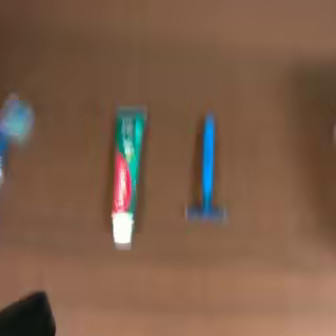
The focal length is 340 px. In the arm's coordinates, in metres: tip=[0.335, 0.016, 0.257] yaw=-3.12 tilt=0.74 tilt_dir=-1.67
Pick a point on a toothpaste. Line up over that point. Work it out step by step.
Toothpaste: at (125, 171)
Going straight down, the gripper lands at: (189, 290)
Error right in the image ≈ -0.070 m
Error up in the image ≈ 0.119 m
Image right, in the arm's axes = (cos(yaw), sin(yaw)) = (cos(-3.12), sin(-3.12)) = (-1.000, -0.022)
Image up, in the arm's axes = (-sin(yaw), cos(yaw)) = (0.022, -1.000)
Move = error right × image right + error up × image up = -0.070 × (-1.000, -0.022) + 0.119 × (0.022, -1.000) = (0.073, -0.117) m
New position = tip + move = (0.335, 0.016) + (0.073, -0.117) = (0.408, -0.101) m
Length of the move = √(0.073² + (-0.117)²) = 0.138 m
Lined up to begin with (within 0.02 m)? 0.138 ≥ 0.02, so no
